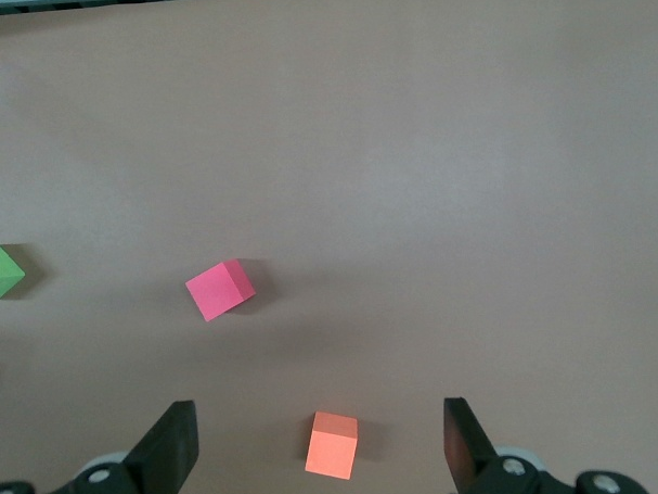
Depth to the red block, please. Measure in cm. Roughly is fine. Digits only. 54
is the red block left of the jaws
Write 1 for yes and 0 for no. 1
